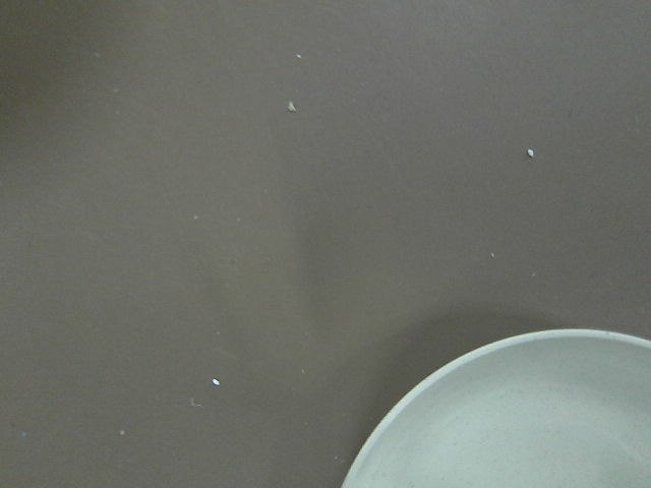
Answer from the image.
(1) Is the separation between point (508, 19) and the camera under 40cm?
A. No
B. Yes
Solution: B.
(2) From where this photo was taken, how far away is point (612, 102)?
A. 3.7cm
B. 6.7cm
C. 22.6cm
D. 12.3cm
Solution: C.
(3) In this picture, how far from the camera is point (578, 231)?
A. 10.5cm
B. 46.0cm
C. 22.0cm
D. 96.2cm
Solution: C.
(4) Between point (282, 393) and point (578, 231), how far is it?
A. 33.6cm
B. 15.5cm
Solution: B.
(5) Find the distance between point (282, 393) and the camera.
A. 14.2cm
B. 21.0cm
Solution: B.
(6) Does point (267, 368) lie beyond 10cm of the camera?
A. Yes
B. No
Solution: A.
